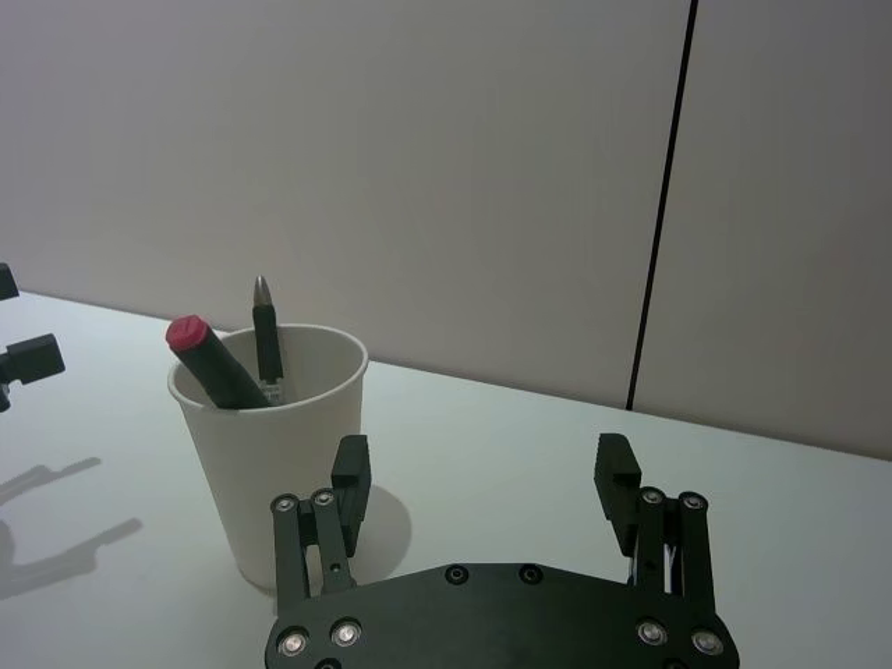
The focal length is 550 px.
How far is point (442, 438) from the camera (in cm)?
39.9
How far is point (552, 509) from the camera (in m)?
0.332
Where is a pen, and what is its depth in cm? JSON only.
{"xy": [193, 342], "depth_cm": 19.5}
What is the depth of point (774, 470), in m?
0.369
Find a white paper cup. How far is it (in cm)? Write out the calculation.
Position in the image: (258, 453)
Endpoints: (208, 482), (360, 423)
Span in the image = sqrt((360 - 208)^2 + (482 - 423)^2) = 163 px
Real span ≈ 7.2 cm
Depth = focal length * real span / span in the image = 550 * 7.2 / 163 = 24.3 cm
